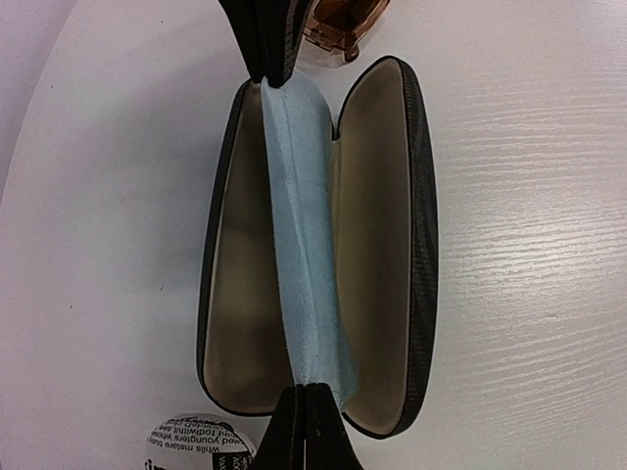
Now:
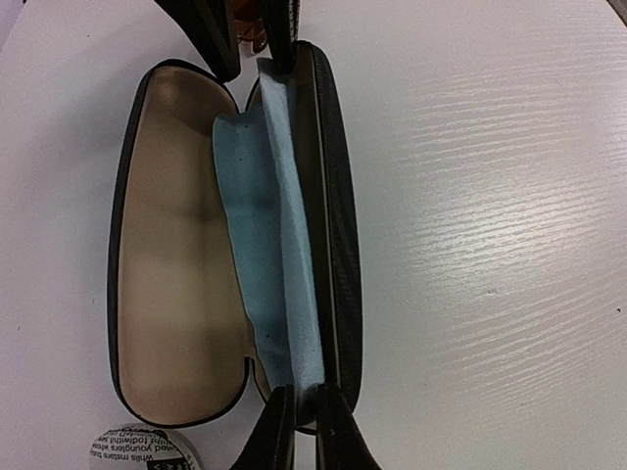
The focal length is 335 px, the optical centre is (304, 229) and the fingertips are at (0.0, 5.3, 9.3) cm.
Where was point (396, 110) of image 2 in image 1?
[482, 136]
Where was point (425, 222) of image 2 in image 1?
[502, 246]
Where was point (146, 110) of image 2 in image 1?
[241, 123]
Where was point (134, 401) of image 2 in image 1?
[214, 388]
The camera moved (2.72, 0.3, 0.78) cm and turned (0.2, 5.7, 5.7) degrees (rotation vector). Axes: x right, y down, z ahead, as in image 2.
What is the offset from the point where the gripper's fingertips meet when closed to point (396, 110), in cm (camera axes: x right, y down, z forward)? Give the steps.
Match in image 1: (482, 136)
Lens distortion: too large to triangulate
Depth by eye ≈ 15.9 cm
Right of the camera ≈ 4.7 cm
Down from the camera ≈ -6.1 cm
Offset = (right, down, depth) − fingertips = (4.7, -6.1, 15.9) − (0.0, 5.3, 9.3) = (4.7, -11.4, 6.6) cm
Between the fingers? no
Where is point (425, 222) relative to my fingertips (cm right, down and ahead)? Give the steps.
Match in image 1: (502, 246)
Lens distortion: too large to triangulate
Depth by eye ≈ 14.4 cm
Right of the camera ≈ 5.5 cm
Down from the camera ≈ -0.3 cm
Offset = (right, down, depth) − fingertips = (5.5, -0.3, 14.4) − (0.0, 5.3, 9.3) = (5.5, -5.6, 5.1) cm
Between the fingers? no
